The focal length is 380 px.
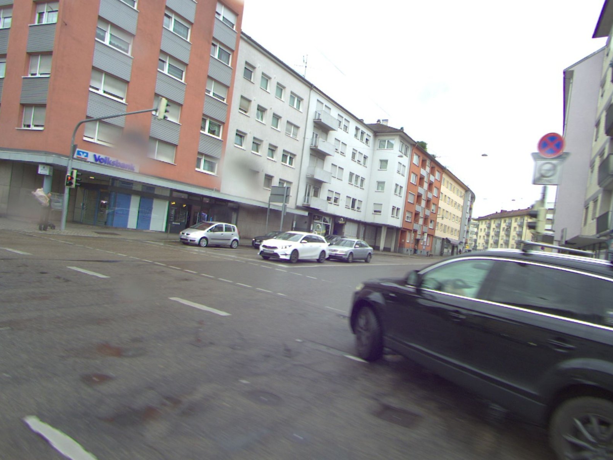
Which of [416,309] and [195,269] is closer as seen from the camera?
[416,309]

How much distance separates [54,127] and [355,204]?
35.8m

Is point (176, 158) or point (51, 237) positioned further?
point (176, 158)

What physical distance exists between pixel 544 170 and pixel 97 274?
35.0 ft

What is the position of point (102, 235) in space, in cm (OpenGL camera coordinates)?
(-1107, -28, -2109)

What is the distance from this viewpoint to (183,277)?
1000 centimetres

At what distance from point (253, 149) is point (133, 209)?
1214 centimetres

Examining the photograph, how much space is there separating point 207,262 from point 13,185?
16.2 metres

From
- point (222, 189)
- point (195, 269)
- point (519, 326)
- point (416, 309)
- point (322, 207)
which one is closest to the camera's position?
point (519, 326)

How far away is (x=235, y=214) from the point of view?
1307 inches

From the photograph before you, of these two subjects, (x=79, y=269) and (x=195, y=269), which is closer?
(x=79, y=269)

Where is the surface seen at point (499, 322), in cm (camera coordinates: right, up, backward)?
(179, -82, -340)

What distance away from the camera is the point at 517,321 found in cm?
329

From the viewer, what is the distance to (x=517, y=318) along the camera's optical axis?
333 cm

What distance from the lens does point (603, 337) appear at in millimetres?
2624

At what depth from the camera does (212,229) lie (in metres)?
23.2

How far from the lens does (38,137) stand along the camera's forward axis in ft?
69.3

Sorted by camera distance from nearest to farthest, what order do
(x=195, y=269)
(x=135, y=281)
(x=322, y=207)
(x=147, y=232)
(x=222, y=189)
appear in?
(x=135, y=281)
(x=195, y=269)
(x=147, y=232)
(x=222, y=189)
(x=322, y=207)

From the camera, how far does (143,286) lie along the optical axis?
799 cm

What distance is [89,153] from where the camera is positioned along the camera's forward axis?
71.3ft

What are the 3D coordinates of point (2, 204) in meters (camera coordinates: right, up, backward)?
(-17.47, 1.37, -22.72)

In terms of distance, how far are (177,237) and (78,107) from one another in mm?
8962

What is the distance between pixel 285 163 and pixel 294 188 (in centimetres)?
265
